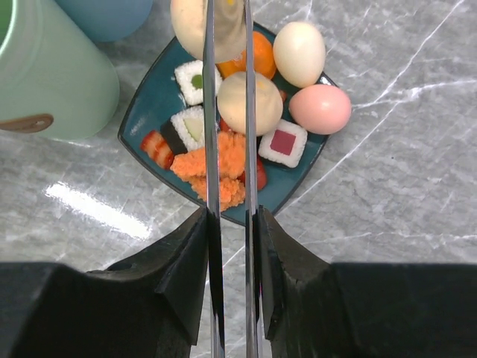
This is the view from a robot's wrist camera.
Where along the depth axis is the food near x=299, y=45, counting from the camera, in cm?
26.2
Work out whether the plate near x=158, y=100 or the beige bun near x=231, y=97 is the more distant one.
plate
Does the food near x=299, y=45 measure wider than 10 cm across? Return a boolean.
False
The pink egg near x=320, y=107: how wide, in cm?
5.7
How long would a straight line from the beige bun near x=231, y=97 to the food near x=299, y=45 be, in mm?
82
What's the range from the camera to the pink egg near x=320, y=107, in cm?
26.7
